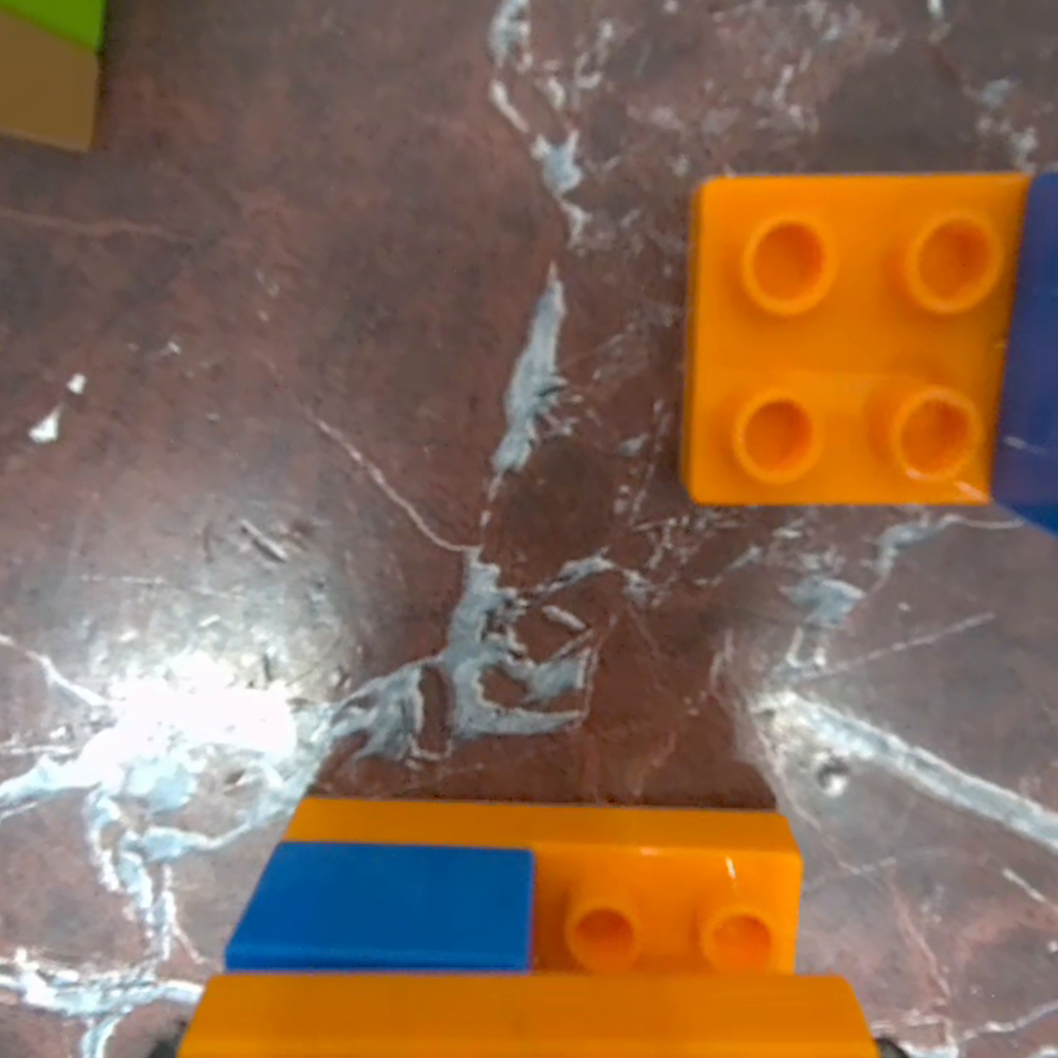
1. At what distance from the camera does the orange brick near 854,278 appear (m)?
0.095 m
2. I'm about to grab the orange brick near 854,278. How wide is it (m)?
0.033 m
